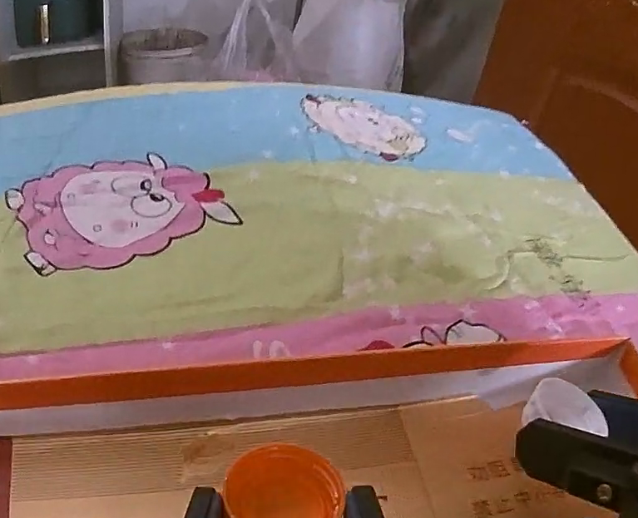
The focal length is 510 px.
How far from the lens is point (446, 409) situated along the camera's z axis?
0.191 meters

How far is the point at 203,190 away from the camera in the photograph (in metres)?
0.284

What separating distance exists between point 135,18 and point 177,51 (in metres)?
0.333

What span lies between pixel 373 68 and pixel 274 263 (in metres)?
1.119

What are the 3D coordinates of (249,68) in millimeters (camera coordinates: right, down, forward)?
(-144, -430, 1077)

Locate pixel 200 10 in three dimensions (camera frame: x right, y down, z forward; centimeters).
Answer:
(-39.2, -90.6, 163.7)

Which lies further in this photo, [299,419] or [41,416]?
[299,419]

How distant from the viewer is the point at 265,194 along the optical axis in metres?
0.288

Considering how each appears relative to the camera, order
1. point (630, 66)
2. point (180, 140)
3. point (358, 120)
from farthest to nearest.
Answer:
point (630, 66) → point (358, 120) → point (180, 140)

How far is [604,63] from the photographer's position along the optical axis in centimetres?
61.9

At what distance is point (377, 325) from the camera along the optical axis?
0.224 meters

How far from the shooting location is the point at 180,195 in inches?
10.89

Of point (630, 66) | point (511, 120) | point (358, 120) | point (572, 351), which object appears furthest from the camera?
point (630, 66)

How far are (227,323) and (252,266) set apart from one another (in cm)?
3.9

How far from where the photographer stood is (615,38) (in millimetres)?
590

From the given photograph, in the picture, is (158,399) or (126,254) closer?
(158,399)

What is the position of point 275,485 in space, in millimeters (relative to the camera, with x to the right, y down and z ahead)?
(-10, 54, 114)

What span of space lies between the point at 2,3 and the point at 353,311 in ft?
4.798

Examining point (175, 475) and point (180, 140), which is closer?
point (175, 475)

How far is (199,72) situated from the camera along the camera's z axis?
144.0 centimetres

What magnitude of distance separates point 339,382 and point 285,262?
3.49 inches

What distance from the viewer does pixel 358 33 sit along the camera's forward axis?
118.9 cm

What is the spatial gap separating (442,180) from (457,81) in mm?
1123
